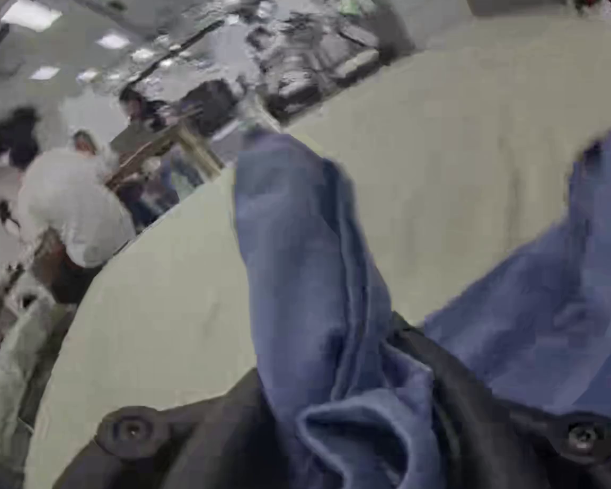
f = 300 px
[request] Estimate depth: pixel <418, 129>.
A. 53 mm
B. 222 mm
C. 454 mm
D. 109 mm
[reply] C
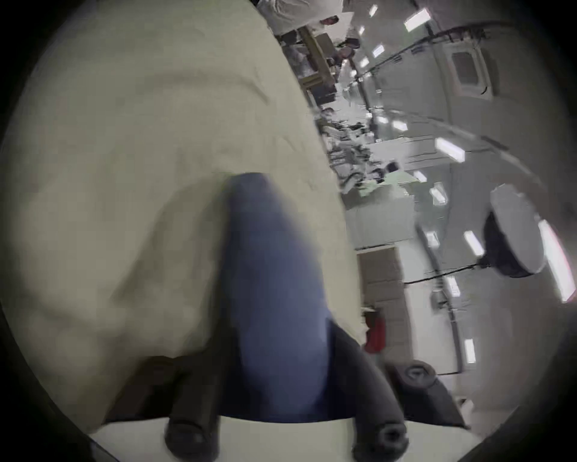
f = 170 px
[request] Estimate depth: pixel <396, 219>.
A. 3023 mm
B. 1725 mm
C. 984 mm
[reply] A
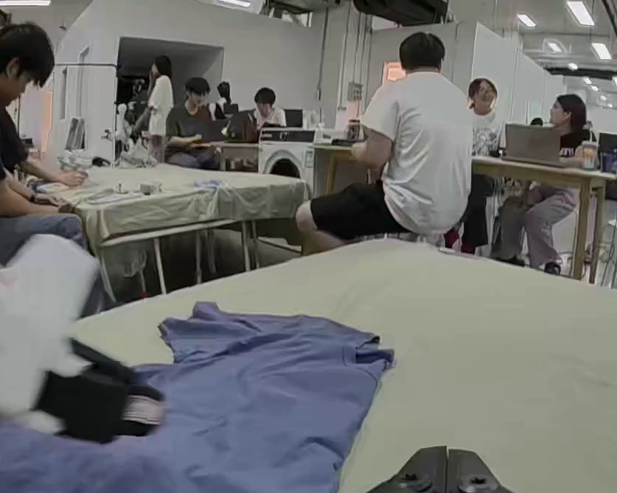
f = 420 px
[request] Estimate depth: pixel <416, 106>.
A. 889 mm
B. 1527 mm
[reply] B
